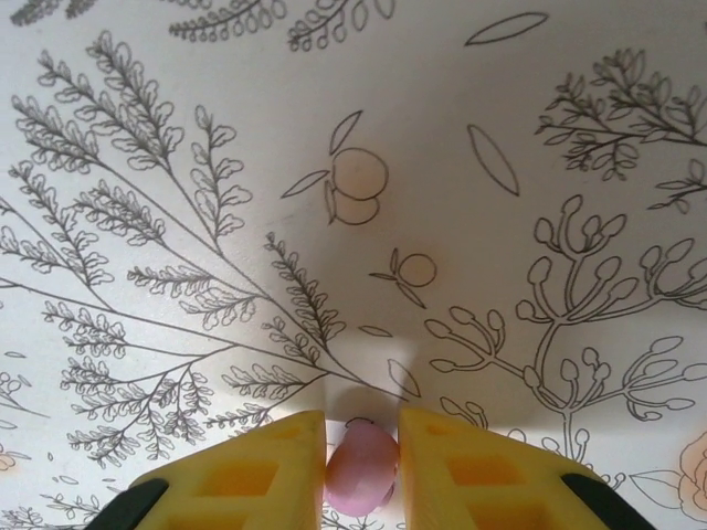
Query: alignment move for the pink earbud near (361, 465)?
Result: 0.0 in left, then 0.1 in down
